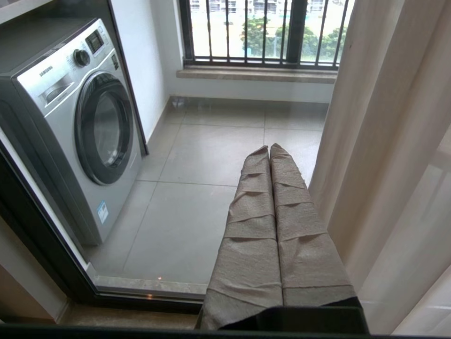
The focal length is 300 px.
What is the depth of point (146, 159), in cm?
168.3
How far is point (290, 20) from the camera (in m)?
1.775
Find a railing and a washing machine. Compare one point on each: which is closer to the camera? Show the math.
Railing: at (233, 38), depth ≈ 185.1 cm
Washing machine: at (45, 60), depth ≈ 91.7 cm
Comparison: 91.7 < 185.1
Closer to the camera: washing machine
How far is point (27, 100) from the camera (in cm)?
86.2
